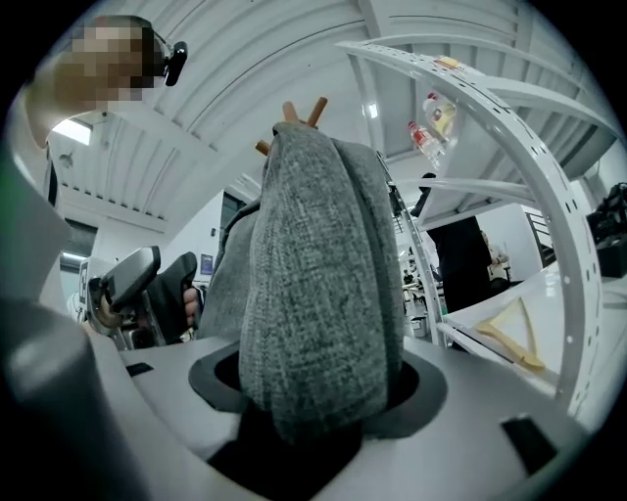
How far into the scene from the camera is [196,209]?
5.390 feet

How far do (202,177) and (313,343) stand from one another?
196.0cm

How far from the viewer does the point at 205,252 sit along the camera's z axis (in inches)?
99.40

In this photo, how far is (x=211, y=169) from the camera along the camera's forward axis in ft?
4.158

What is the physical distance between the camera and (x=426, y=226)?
511 mm

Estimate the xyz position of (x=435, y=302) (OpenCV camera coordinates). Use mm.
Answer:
(453, 195, 445)

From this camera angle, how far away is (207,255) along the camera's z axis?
2.546 m

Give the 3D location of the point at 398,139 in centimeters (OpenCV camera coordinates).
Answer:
(39.5, -52.5, 54.3)

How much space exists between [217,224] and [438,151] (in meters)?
3.522

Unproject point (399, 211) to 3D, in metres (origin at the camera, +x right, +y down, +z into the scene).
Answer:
(0.364, -0.167, 0.572)

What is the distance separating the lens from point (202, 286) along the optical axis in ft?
7.383

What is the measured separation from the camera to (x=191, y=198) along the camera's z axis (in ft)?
4.874

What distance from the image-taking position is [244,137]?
3.551 feet

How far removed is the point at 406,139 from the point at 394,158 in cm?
11.3

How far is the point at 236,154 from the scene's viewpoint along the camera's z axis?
1.200 meters
